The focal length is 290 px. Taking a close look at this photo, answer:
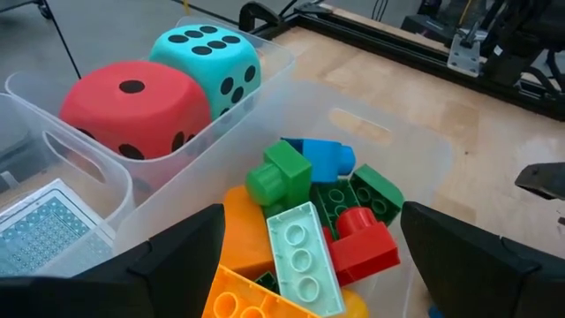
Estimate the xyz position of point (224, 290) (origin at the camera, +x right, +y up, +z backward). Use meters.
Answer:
(-0.033, -0.070, -0.155)

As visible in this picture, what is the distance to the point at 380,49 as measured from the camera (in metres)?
0.505

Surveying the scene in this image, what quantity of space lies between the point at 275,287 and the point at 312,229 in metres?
0.041

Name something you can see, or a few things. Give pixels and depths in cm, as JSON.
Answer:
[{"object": "red die", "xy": [132, 111], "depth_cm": 18.3}, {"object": "cyan die", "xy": [207, 57], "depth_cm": 23.6}]

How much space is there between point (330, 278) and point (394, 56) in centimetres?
45.3

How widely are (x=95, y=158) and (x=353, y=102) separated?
30.7cm

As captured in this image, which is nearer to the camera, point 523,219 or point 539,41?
point 523,219

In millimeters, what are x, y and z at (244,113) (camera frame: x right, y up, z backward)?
(-31, 37, -215)

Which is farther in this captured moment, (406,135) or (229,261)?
(406,135)

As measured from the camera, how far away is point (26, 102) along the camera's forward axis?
17.3 centimetres

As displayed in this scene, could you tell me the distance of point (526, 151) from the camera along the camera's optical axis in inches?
14.41

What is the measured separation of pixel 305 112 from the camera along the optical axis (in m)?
0.352

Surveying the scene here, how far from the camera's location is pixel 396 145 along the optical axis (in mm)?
334

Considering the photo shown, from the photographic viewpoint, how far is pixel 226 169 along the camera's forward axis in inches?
8.15

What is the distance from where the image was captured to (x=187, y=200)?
0.181 m

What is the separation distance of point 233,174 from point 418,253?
154 mm

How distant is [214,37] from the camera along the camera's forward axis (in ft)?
0.864

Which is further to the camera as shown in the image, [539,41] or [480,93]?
[480,93]
